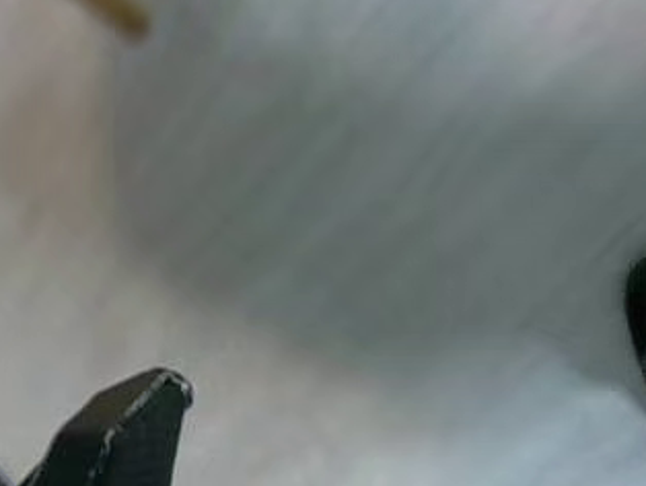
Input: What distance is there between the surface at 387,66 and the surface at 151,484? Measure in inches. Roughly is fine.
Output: The segment joining the surface at 387,66 and the surface at 151,484 has a length of 19 in.
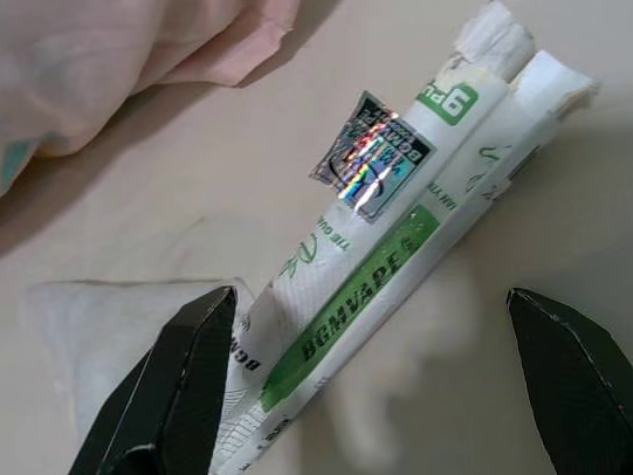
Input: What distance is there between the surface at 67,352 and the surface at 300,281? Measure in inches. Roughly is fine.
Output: The segment joining the surface at 67,352 and the surface at 300,281 has a length of 4 in.
